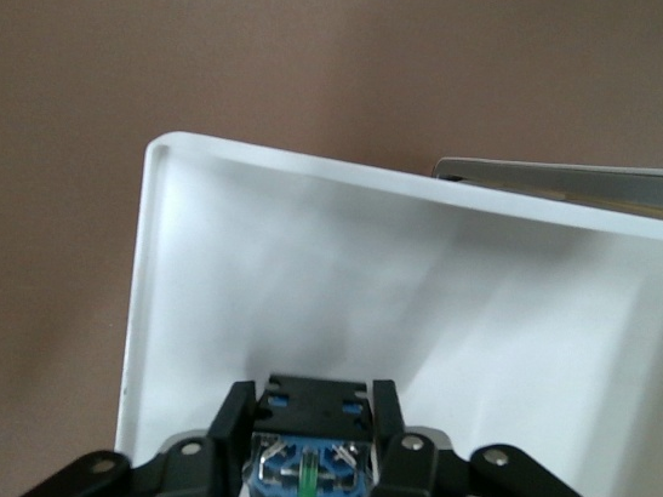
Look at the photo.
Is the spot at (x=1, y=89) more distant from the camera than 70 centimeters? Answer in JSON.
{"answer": false}
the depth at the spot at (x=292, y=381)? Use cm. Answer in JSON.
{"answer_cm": 15.9}
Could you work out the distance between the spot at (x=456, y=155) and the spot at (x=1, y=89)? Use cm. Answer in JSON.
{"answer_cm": 33.6}
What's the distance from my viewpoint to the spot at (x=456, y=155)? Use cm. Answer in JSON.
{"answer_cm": 38.0}
